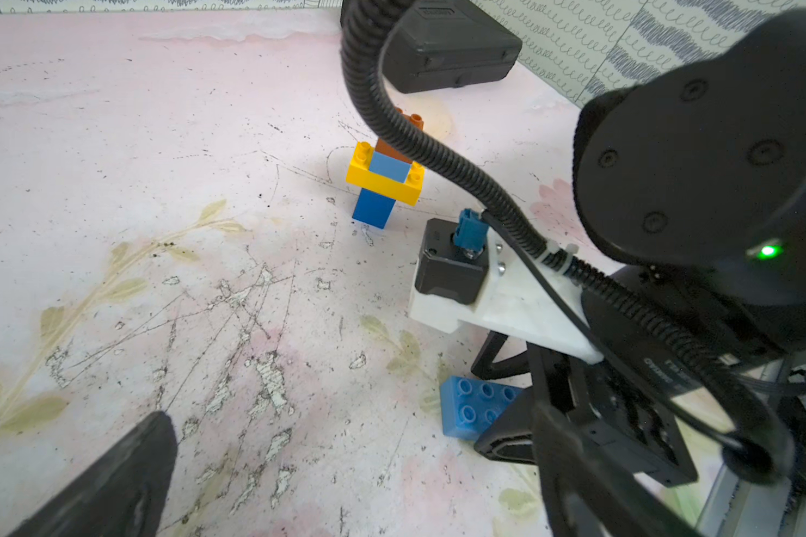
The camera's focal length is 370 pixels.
Input: I need the approach-axis distance from the fingertips to the square blue brick at (474, 401). Measure in centimetres.
Output: 10.4 cm in the pointing direction.
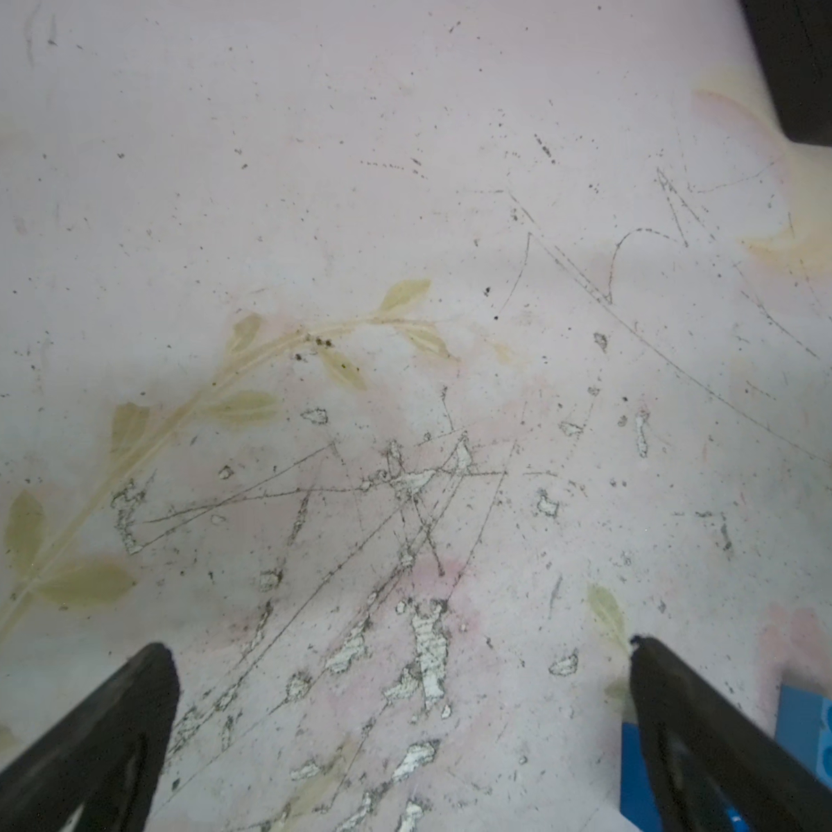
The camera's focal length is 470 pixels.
Input: I need the approach-axis distance from the fingertips to the square blue brick at (830, 738). Measure in centimetres.
Output: 5.8 cm in the pointing direction.
